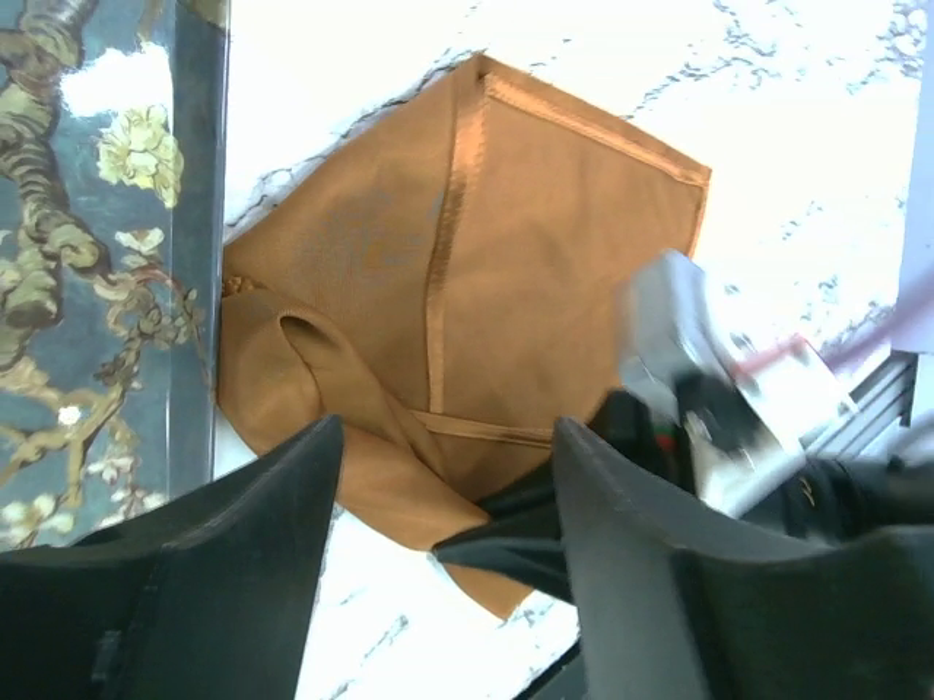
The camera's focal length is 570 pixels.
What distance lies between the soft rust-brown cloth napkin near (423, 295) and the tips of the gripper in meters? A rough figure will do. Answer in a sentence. The gap between the jaw tips and the soft rust-brown cloth napkin near (423, 295) is about 0.11 m.
